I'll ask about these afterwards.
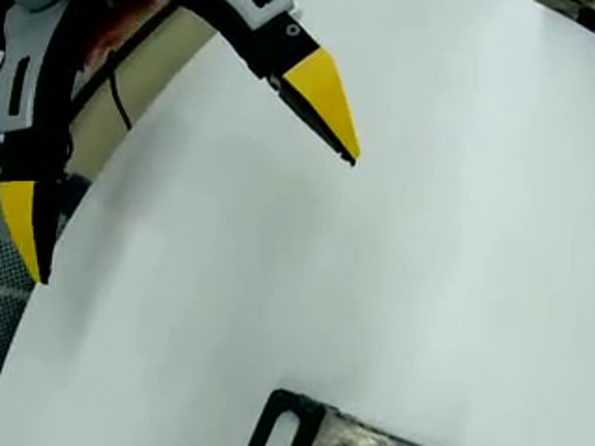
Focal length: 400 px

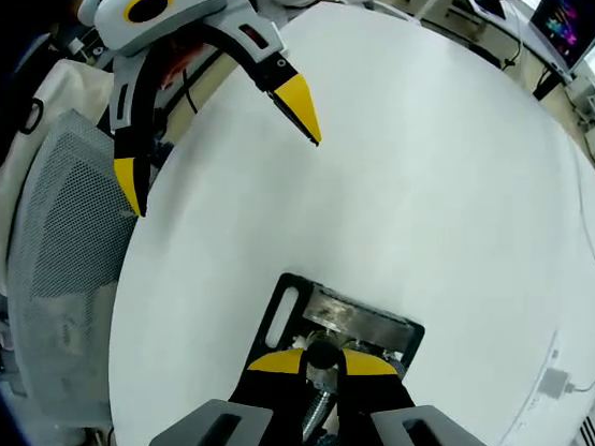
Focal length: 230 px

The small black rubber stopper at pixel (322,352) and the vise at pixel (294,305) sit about 2.8 in from each other.
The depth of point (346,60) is 9.6 in.
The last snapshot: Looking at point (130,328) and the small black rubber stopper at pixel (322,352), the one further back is point (130,328).
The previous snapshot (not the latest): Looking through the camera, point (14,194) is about 5.4 in away.
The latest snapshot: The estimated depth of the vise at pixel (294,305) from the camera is 7.1 in.
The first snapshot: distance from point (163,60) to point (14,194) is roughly 57.8 in
